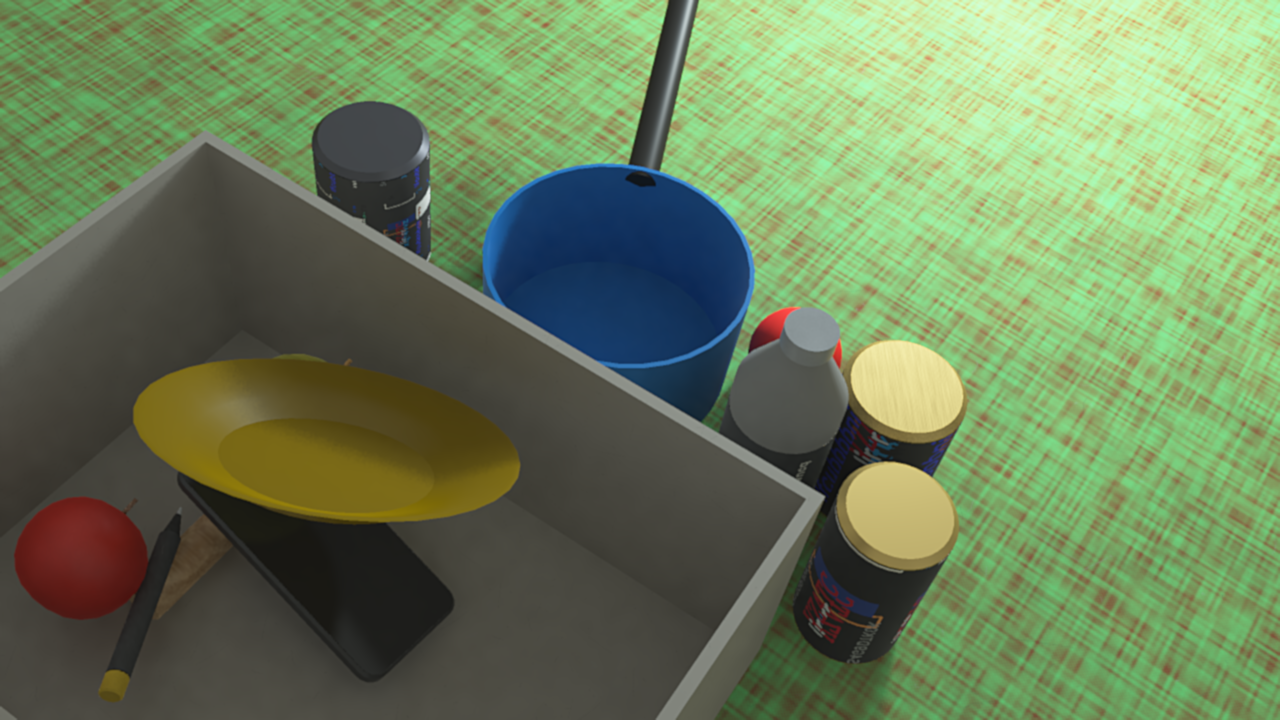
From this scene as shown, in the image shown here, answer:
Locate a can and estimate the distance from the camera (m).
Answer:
(894, 413), 0.747 m

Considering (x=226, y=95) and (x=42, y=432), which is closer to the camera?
(x=42, y=432)

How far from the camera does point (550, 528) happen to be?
0.798 m

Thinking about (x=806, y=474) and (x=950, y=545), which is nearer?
(x=950, y=545)

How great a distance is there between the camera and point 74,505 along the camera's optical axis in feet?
2.227

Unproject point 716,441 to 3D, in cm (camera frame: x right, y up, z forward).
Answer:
(3.8, -4.0, 64.7)

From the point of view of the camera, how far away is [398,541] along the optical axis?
755 millimetres

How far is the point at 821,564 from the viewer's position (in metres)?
0.722

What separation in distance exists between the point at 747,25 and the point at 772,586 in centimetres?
63.3

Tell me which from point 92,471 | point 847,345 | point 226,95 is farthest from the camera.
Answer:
point 226,95

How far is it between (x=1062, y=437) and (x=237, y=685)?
55.0 cm

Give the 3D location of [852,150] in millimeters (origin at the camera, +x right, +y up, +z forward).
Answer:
(169, 167, 1044)

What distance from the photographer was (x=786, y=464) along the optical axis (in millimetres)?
737

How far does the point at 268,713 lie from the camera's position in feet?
2.322

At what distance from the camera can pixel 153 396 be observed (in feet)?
2.026

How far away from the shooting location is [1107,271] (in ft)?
3.260

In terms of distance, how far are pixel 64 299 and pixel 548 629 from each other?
0.320m

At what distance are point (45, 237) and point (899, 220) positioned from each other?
2.012ft
